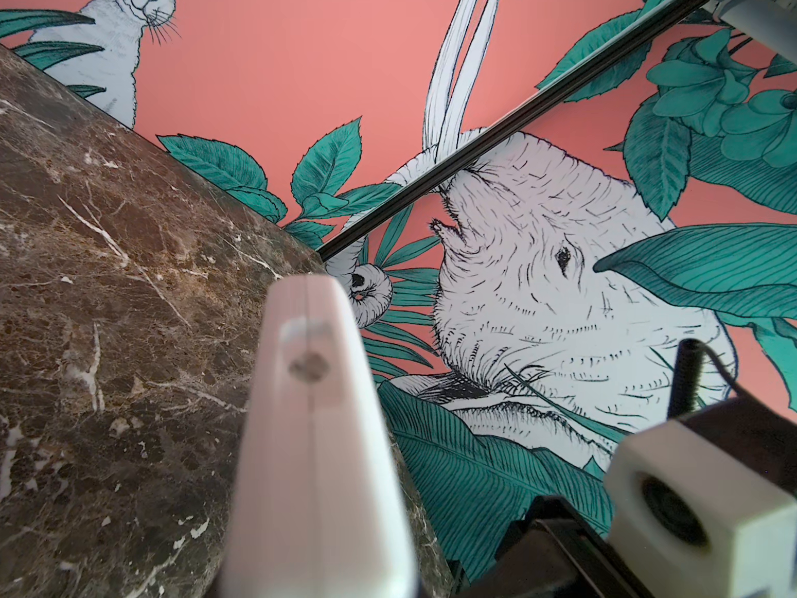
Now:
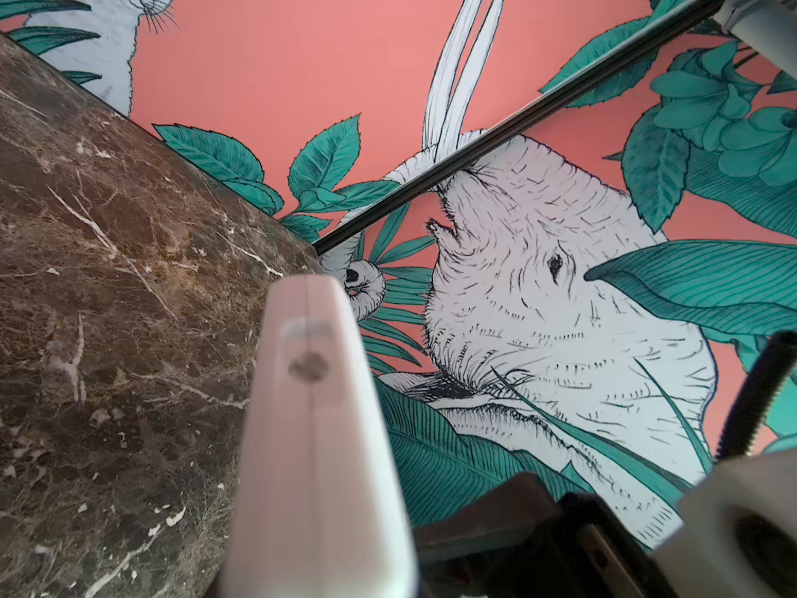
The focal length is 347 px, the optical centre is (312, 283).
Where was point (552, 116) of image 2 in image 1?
[550, 111]
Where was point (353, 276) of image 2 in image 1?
[359, 281]
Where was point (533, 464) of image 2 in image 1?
[554, 461]
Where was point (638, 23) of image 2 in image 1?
[631, 16]
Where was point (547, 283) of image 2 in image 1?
[556, 276]
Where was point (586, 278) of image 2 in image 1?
[595, 269]
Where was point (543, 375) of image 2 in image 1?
[558, 370]
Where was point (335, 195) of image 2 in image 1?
[338, 200]
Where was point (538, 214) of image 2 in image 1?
[543, 209]
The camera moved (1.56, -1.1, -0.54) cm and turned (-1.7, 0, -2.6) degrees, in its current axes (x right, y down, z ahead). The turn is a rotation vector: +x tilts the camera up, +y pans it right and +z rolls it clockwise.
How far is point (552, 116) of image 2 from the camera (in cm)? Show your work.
In image 1: (550, 111)
Lens distortion: small, but non-square pixels can throw off triangulation
Estimated depth ≈ 79.6 cm
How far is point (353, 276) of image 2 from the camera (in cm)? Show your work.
In image 1: (359, 281)
Lens distortion: small
Corrected for the turn = (359, 281) rotated by (1.7, 0, 2.6) degrees = (359, 273)
Parallax in x = 359 − 353 = 6 px, too small to triangulate
Estimated depth ≈ 95.7 cm
